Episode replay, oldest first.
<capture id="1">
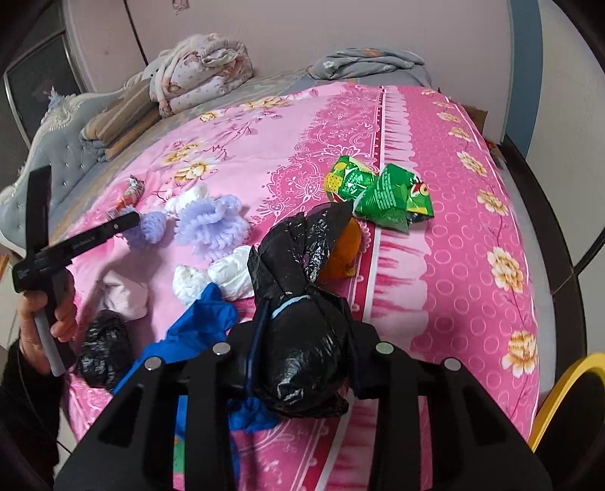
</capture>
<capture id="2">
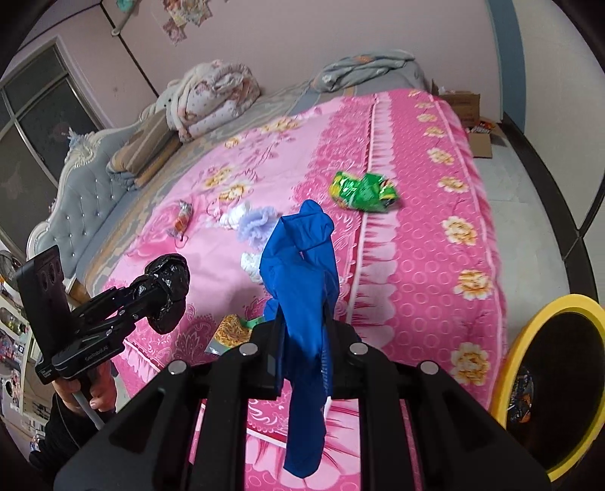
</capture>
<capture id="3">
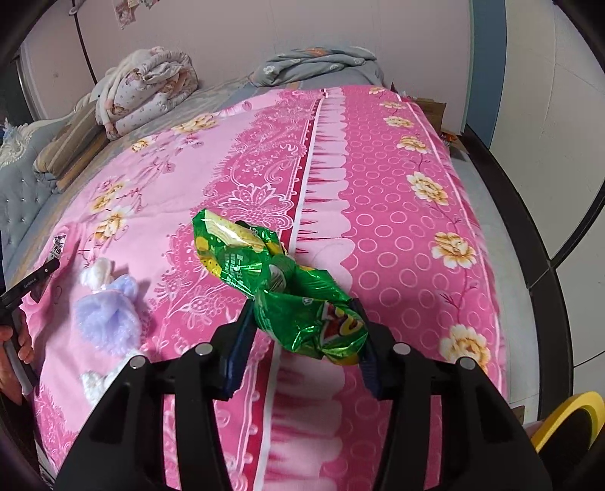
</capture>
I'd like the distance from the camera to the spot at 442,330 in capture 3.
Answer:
approx. 13.3 cm
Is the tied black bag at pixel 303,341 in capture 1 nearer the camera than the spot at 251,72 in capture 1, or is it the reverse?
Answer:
the tied black bag at pixel 303,341 in capture 1
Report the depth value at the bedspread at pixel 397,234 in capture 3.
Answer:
approx. 18.4 cm
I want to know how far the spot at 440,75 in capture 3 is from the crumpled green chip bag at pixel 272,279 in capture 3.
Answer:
approx. 157.9 cm
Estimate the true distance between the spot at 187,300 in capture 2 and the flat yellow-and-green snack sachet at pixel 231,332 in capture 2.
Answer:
approx. 17.9 cm
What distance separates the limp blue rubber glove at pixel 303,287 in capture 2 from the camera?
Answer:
approx. 11.1 cm
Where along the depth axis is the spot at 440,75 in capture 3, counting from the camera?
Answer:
approx. 93.5 cm
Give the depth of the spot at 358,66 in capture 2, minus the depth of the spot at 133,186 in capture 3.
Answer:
54.2 cm
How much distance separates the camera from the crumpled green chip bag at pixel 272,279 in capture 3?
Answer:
approx. 10.4 cm
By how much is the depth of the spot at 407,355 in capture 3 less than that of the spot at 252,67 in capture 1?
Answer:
126.7 cm
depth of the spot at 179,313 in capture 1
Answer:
approx. 18.5 cm
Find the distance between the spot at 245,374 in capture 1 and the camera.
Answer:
approx. 6.7 cm
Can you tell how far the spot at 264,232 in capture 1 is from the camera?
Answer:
approx. 23.1 cm
